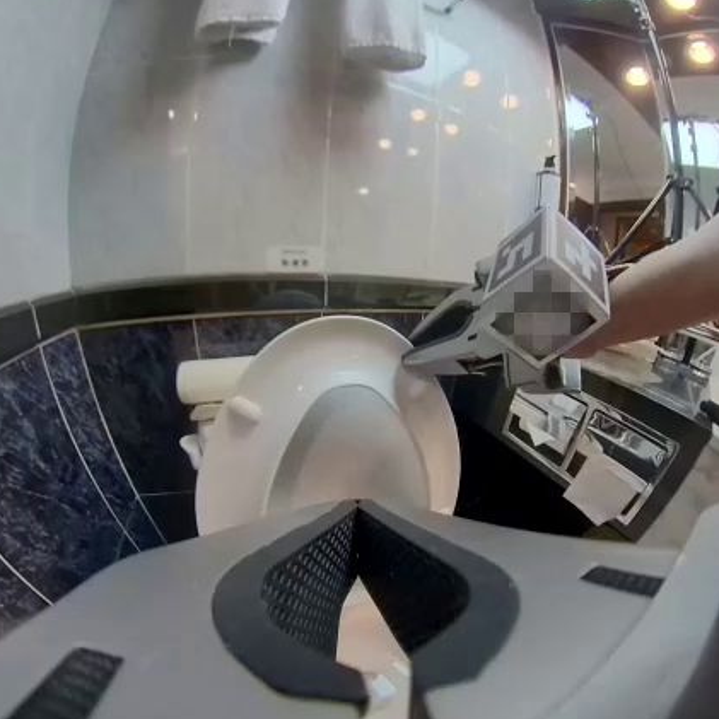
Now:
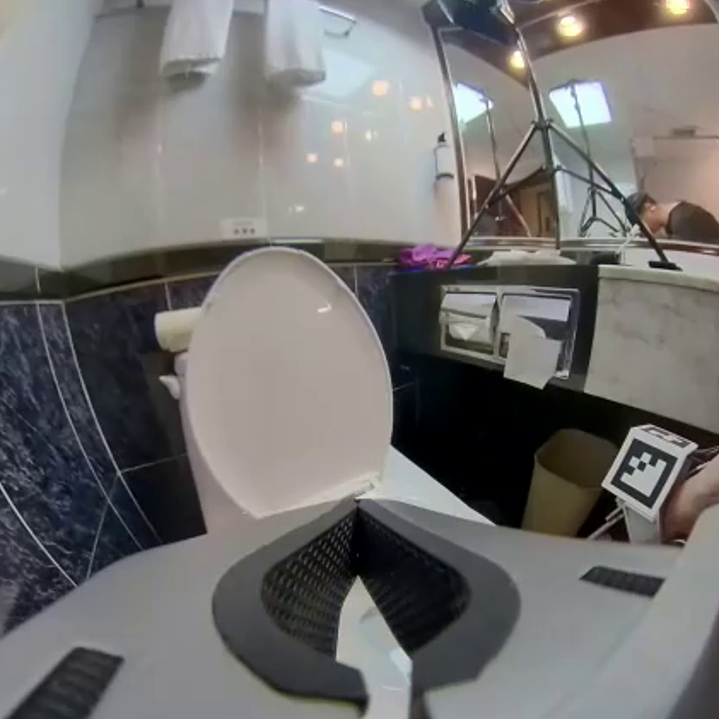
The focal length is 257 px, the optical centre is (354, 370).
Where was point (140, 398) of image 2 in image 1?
[162, 438]
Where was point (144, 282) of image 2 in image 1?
[168, 317]
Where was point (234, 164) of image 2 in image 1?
[291, 171]
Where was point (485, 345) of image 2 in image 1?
[555, 453]
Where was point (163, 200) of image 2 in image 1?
[194, 215]
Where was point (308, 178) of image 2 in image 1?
[384, 196]
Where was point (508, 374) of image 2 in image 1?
[568, 496]
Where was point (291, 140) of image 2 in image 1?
[368, 143]
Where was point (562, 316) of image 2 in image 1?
[650, 459]
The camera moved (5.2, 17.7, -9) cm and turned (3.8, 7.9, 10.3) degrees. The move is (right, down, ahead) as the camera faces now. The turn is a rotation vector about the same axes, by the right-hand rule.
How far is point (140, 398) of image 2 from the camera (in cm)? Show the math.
Same point in image 1: (162, 438)
Lens distortion: too large to triangulate
Depth ≈ 47.4 cm
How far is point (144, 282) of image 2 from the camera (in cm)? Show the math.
Same point in image 1: (168, 317)
Lens distortion: too large to triangulate
Depth ≈ 43.0 cm
